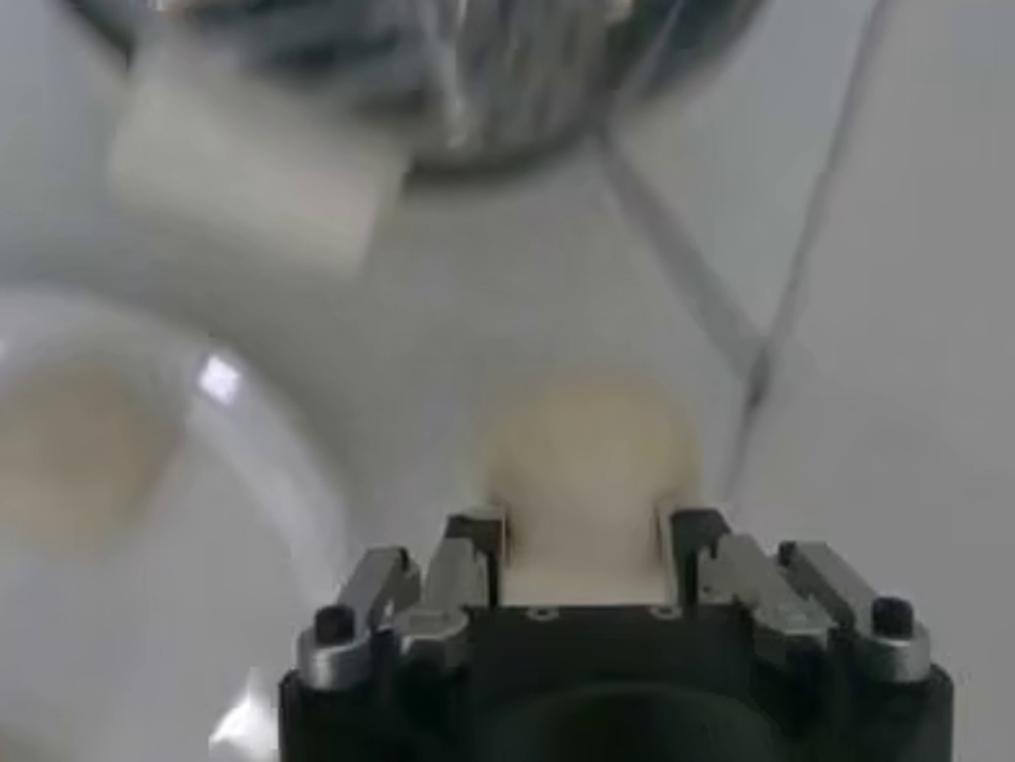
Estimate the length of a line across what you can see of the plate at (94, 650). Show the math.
Physical span ≈ 21.0 cm
Opposite edges: (32, 292), (32, 740)
Span in pixels = 740 - 292 = 448 px
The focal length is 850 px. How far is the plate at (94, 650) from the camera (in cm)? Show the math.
Depth = focal length · physical span / span in pixels = 850 · 21.0 / 448 = 39.8 cm
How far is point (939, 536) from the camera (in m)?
0.642
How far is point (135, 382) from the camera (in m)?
0.410
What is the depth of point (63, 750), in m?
0.399
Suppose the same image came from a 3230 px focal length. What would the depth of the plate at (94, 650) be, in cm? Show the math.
Depth = focal length · physical span / span in pixels = 3230 · 21.0 / 448 = 151.4 cm
